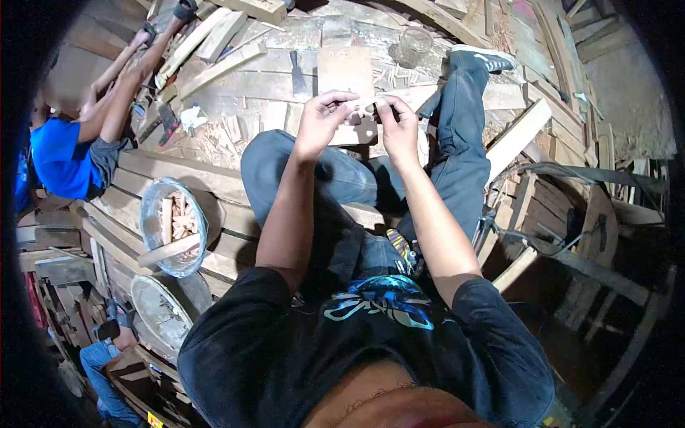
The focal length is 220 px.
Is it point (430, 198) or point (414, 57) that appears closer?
point (430, 198)

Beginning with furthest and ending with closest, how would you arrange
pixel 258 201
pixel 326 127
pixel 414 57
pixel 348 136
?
1. pixel 414 57
2. pixel 348 136
3. pixel 258 201
4. pixel 326 127

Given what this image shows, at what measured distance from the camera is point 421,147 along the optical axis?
1.901 feet

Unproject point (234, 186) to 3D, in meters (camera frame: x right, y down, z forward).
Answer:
(-0.324, -0.065, 0.549)

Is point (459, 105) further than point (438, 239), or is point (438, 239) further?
point (459, 105)

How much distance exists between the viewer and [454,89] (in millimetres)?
538

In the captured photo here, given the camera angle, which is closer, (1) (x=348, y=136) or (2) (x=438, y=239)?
(2) (x=438, y=239)

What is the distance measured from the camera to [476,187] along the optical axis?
47.6 cm

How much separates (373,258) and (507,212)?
2.027ft

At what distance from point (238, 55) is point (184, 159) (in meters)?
0.45

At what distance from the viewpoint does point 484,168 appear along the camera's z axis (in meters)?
0.48

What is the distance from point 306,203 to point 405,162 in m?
0.18

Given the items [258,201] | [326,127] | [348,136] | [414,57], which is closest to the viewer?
[326,127]

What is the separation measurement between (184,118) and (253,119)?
0.32 meters

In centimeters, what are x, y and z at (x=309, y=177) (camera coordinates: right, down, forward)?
(-7.0, -5.6, 37.1)

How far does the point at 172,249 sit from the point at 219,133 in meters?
0.43

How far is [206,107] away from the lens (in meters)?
0.62

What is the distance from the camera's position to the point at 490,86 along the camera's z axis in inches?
25.06

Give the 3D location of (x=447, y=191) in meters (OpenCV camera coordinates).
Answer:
(0.228, -0.043, 0.474)

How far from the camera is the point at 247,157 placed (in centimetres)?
40.0

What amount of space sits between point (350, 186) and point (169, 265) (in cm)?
53.0

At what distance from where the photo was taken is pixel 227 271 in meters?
0.60

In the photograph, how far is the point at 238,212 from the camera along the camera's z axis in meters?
0.56
